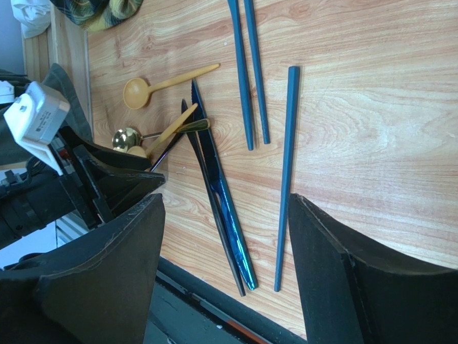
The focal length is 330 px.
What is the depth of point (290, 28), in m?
0.254
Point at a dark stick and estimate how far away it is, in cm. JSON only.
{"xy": [284, 180], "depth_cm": 26.6}
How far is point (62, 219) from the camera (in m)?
0.757
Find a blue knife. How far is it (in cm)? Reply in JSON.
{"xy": [222, 203], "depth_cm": 32.7}
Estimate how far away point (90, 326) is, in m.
0.072
